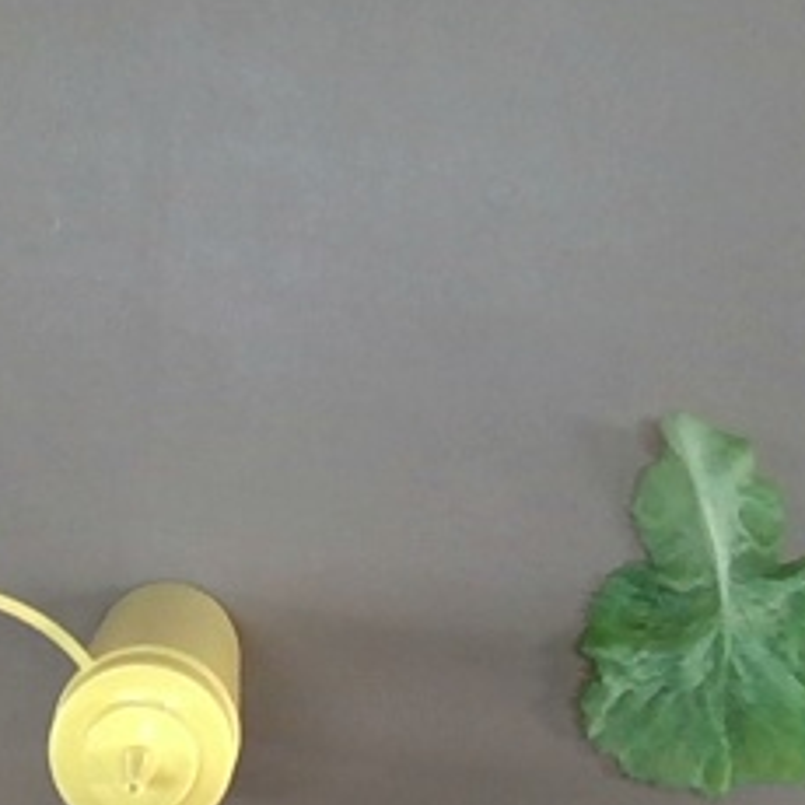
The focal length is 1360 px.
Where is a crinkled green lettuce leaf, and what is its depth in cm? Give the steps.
Pixel: (715, 624)
Edge pixels: (693, 791), (738, 440)
Size in pixels = √((738 − 693)² + (791 − 440)²) = 354 px
Physical size ≈ 15.6 cm
Distance = focal length × physical size ÷ size in pixels = 1360 × 15.6 ÷ 354 = 59.9 cm
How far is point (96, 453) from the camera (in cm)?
59.8
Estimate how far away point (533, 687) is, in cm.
60.7
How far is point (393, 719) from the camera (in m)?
0.61
